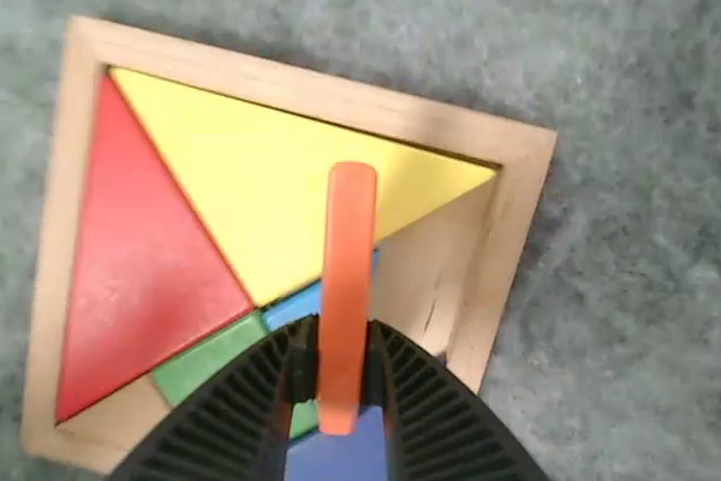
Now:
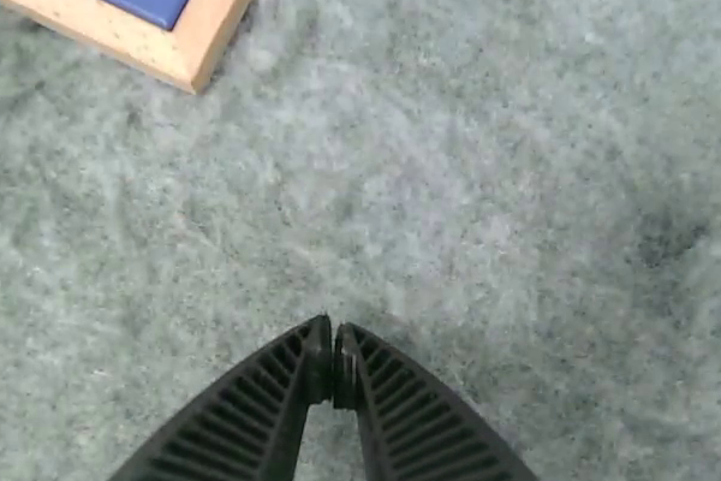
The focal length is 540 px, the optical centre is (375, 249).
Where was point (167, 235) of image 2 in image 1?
out of view
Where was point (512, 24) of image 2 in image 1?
[707, 433]
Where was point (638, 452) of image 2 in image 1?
out of view
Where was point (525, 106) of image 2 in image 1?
out of view
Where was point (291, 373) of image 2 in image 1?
on the gripper
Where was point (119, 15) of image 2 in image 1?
out of view
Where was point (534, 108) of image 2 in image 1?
out of view
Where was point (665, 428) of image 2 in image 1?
out of view
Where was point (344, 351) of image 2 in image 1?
on the gripper
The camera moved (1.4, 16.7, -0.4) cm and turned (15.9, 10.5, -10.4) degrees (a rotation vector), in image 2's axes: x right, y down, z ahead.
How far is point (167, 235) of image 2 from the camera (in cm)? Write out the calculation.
Match in image 1: out of view, so can't triangulate
Depth ≈ 13.4 cm
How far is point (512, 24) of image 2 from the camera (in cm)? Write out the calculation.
Match in image 1: (707, 433)
Lens distortion: small
With the camera's turn undone = (707, 433) rotated by (-15.9, -10.5, 10.4) degrees = (569, 651)
Parallax in y = 651 - 24 = 627 px
Pixels from centre = 651 - 249 = 402 px
Depth = (focal length × move down - pixels from centre × move ahead) / parallax = (540 × 16.7 - 402 × (-0.4)) / 627 = (9018 - (-160.8)) / 627 = 9178.8 / 627 = 14.6 cm
